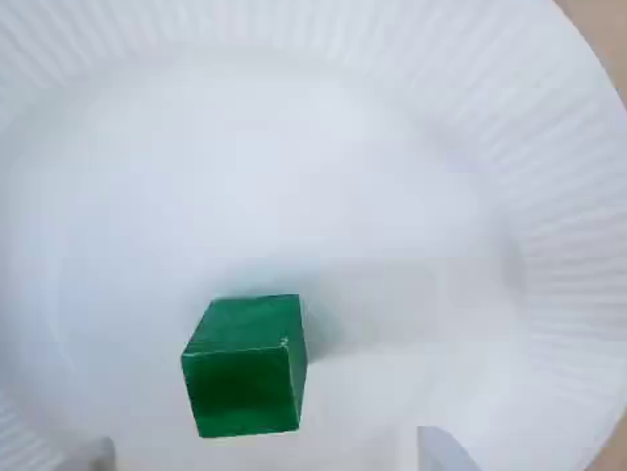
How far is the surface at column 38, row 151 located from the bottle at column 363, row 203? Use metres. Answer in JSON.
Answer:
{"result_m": null}
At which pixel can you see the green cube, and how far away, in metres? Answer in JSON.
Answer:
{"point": [245, 366], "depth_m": 0.093}
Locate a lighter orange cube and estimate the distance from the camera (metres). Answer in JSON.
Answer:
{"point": null, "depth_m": null}
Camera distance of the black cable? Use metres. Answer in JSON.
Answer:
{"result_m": null}
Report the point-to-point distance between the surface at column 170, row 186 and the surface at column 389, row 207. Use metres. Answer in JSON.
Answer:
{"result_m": 0.052}
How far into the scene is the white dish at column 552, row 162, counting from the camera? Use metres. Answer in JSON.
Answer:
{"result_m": 0.103}
